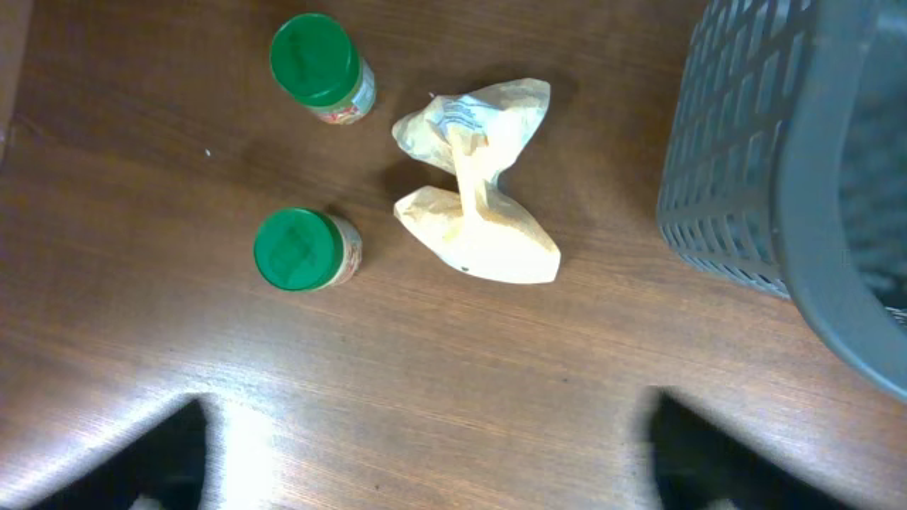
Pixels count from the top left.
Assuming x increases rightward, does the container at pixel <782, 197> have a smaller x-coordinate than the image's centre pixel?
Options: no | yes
no
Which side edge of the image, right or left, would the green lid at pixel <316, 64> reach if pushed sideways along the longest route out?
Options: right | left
right
